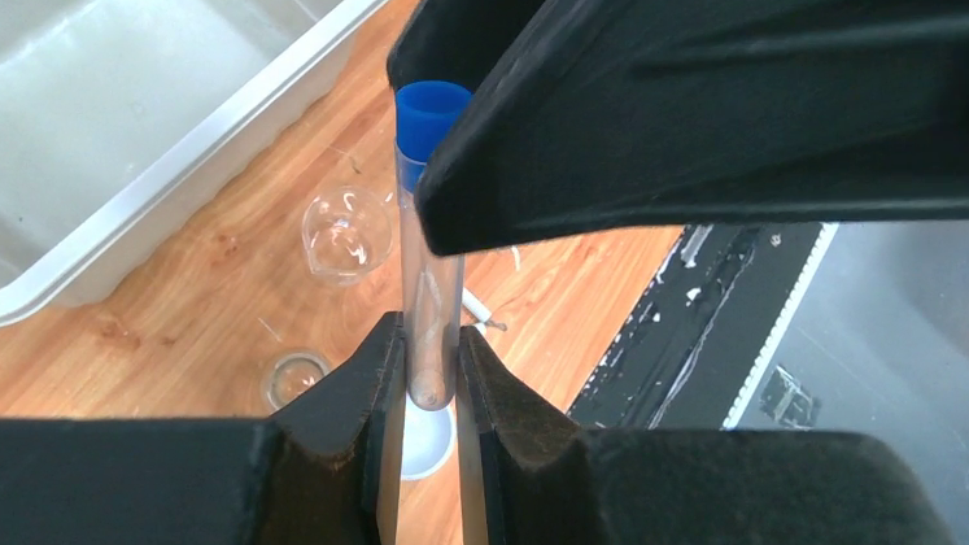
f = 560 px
- Is the white bin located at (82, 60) sitting left or right of the fingertips?
- left
- Given the gripper's current pointing direction, how far ahead of the fingertips is the white bin? Report lengths in m.
- approx. 0.273 meters
